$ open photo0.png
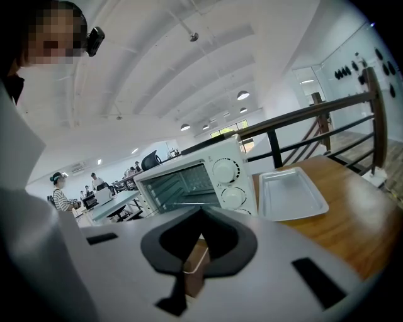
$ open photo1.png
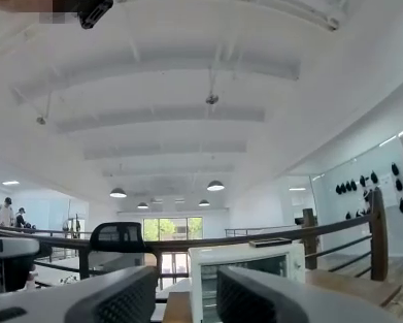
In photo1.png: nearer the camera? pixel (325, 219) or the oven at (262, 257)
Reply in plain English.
The oven at (262, 257), I think.

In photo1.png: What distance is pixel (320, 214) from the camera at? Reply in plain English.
365.7cm, roughly.

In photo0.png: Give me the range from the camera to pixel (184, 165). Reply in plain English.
Roughly 22.4cm.

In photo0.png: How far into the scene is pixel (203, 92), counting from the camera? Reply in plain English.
391.4cm from the camera.

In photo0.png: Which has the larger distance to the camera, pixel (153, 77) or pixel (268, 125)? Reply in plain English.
Pixel (153, 77) is the farther one.

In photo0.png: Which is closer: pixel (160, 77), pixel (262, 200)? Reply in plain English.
Pretty sure it's pixel (262, 200).

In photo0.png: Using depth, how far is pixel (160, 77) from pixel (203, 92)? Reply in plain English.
Approximately 213.2cm.

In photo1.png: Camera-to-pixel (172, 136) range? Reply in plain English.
I'd estimate 428.1cm.

